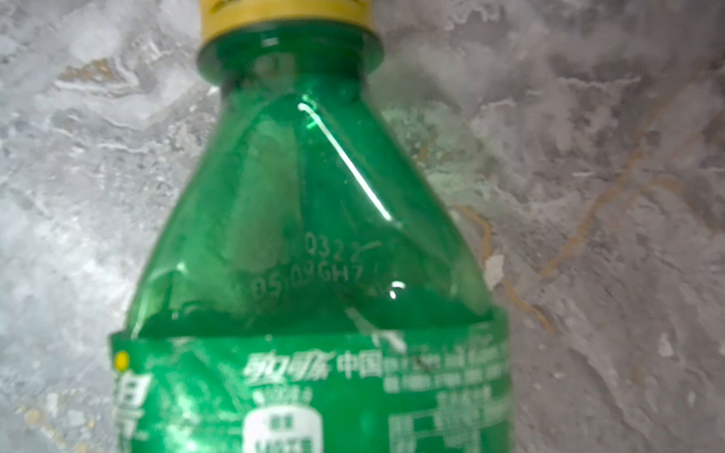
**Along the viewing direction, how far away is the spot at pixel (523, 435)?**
11.9 cm

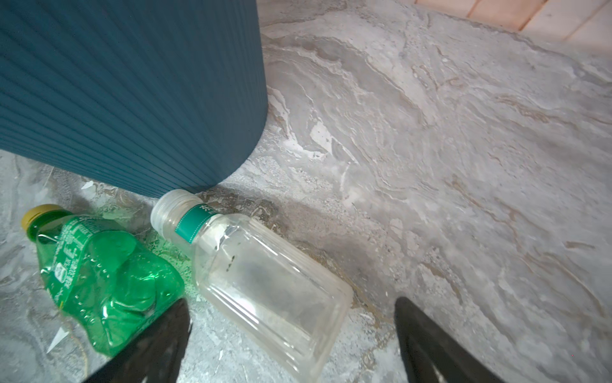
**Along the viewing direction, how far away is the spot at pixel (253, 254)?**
13.9 cm

